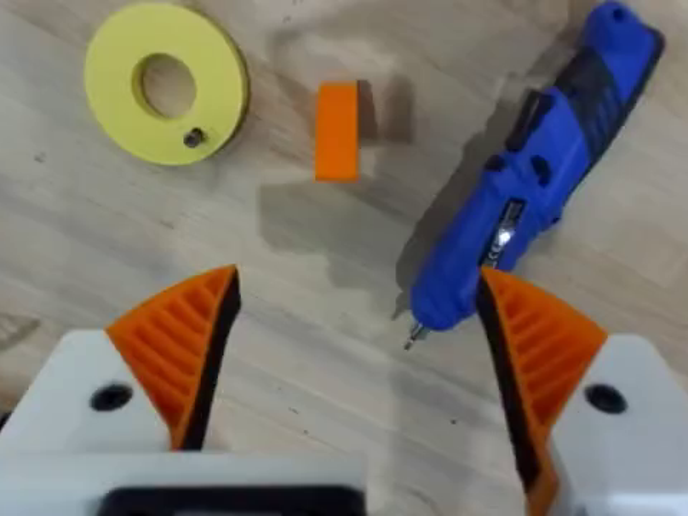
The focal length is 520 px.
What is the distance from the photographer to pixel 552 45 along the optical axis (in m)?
0.300

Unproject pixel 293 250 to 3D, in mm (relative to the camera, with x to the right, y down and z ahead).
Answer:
(-34, -5, 349)

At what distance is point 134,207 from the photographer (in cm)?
33.8

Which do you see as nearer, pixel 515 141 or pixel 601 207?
pixel 515 141

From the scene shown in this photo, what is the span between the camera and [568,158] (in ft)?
0.933

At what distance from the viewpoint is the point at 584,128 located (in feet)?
0.919

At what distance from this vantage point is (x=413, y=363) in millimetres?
382

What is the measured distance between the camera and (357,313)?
0.367 meters

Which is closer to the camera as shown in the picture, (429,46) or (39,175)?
(429,46)

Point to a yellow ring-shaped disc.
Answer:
(166, 83)

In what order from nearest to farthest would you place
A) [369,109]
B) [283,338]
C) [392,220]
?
[369,109] < [392,220] < [283,338]

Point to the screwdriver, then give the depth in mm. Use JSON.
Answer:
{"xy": [532, 181], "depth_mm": 289}

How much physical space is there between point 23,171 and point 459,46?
0.913 feet

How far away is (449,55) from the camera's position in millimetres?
302

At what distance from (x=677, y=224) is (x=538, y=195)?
0.120 metres

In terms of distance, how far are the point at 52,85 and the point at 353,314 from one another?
0.775ft

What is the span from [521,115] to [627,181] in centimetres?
9.2

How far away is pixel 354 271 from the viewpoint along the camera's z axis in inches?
13.96

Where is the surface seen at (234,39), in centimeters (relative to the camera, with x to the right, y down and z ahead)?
(-6.3, -12.6, 30.0)
